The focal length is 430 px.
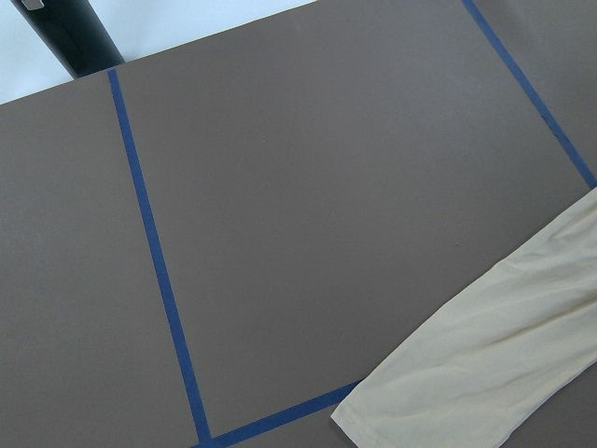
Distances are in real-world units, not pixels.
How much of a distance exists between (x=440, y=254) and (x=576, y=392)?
149 millimetres

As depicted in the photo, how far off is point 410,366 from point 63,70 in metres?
0.57

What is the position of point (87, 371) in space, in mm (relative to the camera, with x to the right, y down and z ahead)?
(-180, 123, 368)

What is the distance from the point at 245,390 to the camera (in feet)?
1.17

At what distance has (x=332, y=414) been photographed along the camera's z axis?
0.34m

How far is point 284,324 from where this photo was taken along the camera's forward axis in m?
0.37

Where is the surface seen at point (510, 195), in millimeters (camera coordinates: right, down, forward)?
(196, -29, 402)

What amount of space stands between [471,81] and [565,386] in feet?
0.98

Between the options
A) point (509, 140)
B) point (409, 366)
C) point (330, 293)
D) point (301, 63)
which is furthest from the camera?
point (301, 63)

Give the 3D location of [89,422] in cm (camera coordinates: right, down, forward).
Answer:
(-17.2, 16.0, 35.3)

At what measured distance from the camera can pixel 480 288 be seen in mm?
372

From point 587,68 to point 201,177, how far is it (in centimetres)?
41.2

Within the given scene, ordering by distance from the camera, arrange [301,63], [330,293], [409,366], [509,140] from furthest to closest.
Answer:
[301,63]
[509,140]
[330,293]
[409,366]

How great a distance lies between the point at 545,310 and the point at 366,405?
0.556ft

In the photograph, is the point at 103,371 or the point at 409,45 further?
the point at 409,45

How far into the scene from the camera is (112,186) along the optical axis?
429 mm

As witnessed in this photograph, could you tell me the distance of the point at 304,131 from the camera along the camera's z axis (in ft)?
1.44

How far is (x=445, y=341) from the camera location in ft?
1.17

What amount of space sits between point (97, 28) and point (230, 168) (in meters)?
0.26

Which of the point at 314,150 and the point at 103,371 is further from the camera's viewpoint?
the point at 314,150

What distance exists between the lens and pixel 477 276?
1.242 ft

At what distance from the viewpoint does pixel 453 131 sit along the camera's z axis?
42.9 cm

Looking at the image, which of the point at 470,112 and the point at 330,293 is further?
the point at 470,112
